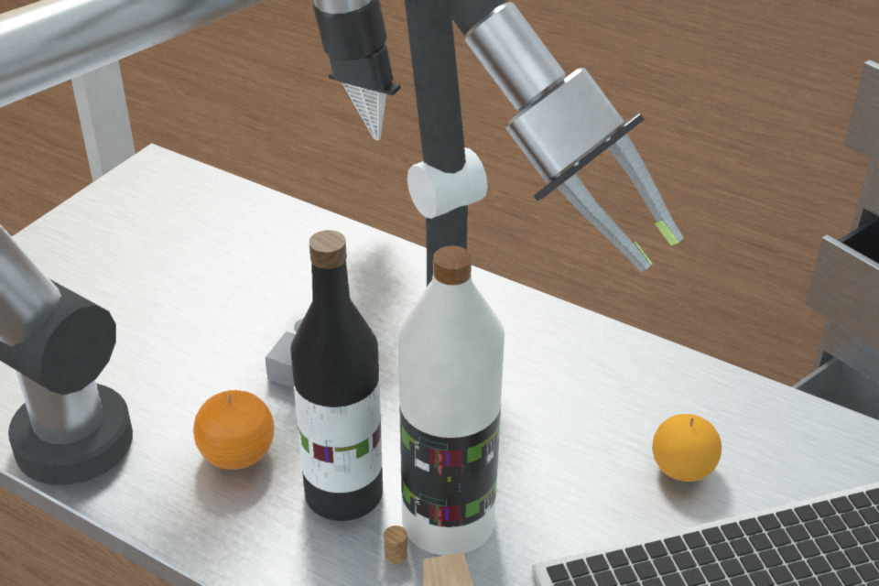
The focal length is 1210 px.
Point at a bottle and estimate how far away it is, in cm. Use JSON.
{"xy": [450, 409], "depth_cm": 99.3}
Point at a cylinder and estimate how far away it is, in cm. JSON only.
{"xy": [396, 544], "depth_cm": 108.6}
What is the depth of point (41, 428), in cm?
116.1
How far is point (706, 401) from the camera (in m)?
1.269
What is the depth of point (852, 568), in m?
1.082
